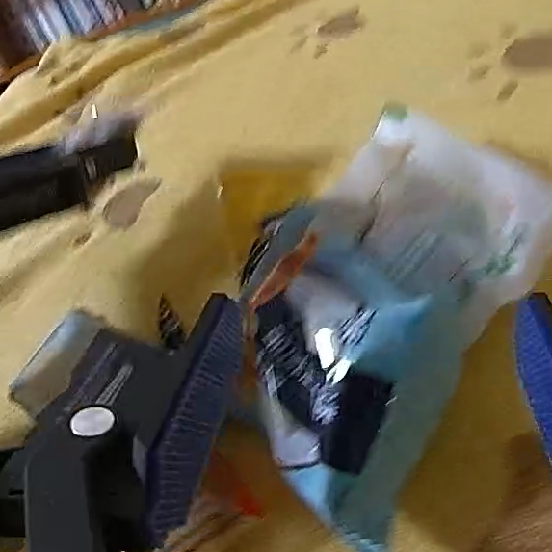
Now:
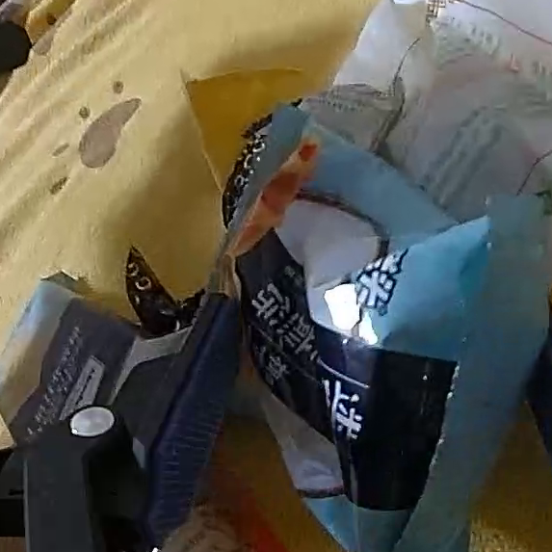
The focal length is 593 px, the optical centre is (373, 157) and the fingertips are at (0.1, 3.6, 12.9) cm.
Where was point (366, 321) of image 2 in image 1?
[343, 353]
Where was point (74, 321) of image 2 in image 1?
[107, 344]
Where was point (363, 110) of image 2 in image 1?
[349, 217]
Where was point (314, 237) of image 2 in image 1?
[316, 297]
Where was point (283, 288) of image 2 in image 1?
[289, 329]
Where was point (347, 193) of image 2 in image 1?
[339, 271]
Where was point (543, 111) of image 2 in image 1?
[470, 231]
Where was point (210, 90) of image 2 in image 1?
[235, 187]
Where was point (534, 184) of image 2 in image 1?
[459, 278]
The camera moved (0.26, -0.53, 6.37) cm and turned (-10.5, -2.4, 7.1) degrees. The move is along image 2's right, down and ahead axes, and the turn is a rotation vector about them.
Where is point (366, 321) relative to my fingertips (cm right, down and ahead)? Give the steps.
In image 1: (343, 353)
Lens distortion: small
With the camera's turn undone = (343, 353) rotated by (10.5, 2.4, -7.1) degrees = (385, 239)
Disparity in y = 239 - 321 = -82 px
Pixels from centre = 239 - 157 = 82 px
Depth = (focal length * move down - pixels from centre * move ahead) / disparity = (593 * (-0.53) - 82 * 6.37) / (-82) = (-314.29 - 522.34) / (-82) = -836.63 / (-82) = 10.2 cm
Right of the camera = (x - centre x) * depth / focal length = (366 - 373) * 10.2 / 593 = -0.1 cm
Down from the camera = (y - centre y) * depth / focal length = (321 - 157) * 10.2 / 593 = 2.8 cm
From the fingertips = (right, down, depth) - fingertips = (-0.1, 2.8, 10.2) - (0.1, 3.6, 12.9) = (-0.2, -0.8, -2.7) cm
Between the fingers? maybe
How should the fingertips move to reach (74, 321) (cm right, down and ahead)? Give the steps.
In image 1: (107, 344)
Lens distortion: significant, but it mostly cancels in the depth
With the camera's turn undone = (107, 344) rotated by (10.5, 2.4, -7.1) degrees = (164, 256)
Disparity in x = 164 - 74 = 90 px
Pixels from centre = 164 - 373 = -209 px
Depth = (focal length * move right - pixels from centre * move ahead) / disparity = (593 * 0.26 - (-209) * 6.37) / 90 = (154.18 - (-1331.33)) / 90 = 1485.51 / 90 = 16.5 cm
Right of the camera: about -9.5 cm
Down from the camera: about 5.1 cm
From the fingertips = (right, down, depth) - fingertips = (-9.5, 5.1, 16.5) - (0.1, 3.6, 12.9) = (-9.6, 1.5, 3.6) cm
Between the fingers? no
